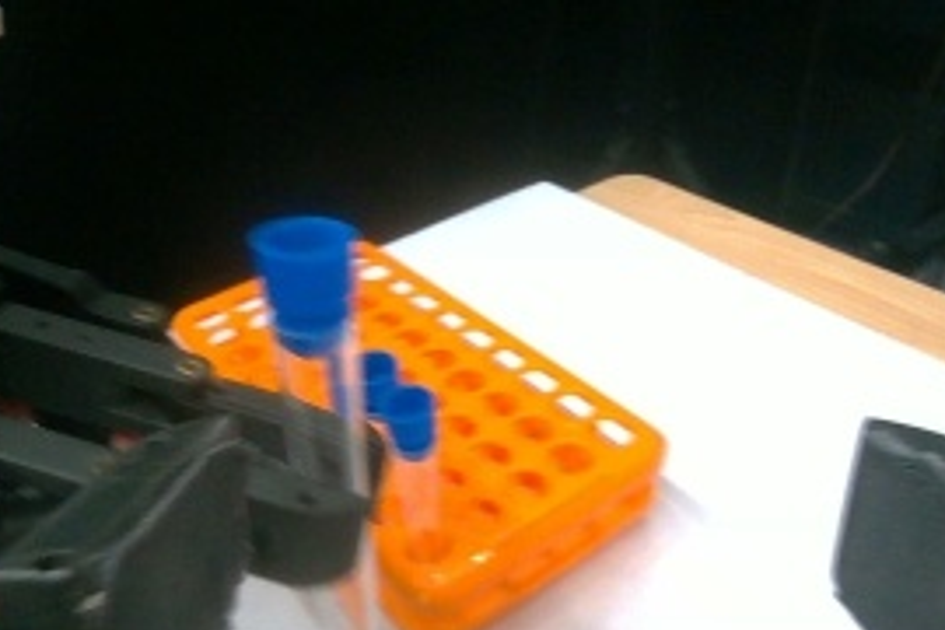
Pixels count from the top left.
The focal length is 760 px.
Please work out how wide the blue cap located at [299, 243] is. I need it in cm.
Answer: 1.4cm.
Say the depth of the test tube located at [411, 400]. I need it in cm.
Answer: 22.3cm.
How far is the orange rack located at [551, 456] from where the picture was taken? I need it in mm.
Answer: 302mm.
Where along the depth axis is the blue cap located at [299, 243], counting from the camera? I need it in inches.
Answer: 4.9in.
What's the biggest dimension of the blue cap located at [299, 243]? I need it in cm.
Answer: 2.3cm.
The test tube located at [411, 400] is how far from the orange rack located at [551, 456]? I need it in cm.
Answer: 9.6cm.
